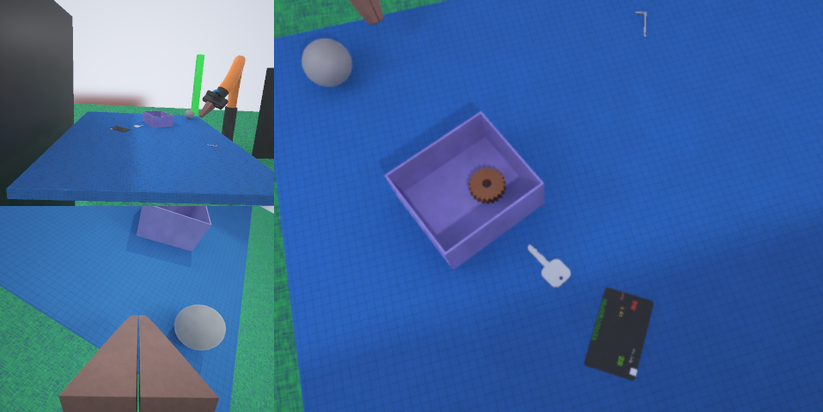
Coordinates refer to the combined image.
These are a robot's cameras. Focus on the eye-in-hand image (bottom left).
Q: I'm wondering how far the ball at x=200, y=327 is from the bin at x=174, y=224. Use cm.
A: 19.5 centimetres.
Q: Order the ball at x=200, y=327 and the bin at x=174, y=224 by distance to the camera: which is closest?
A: The ball.
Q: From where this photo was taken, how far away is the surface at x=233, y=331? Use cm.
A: 18.8 centimetres.
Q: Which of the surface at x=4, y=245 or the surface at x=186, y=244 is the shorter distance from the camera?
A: The surface at x=4, y=245.
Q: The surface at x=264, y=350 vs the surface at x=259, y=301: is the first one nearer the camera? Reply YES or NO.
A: YES.
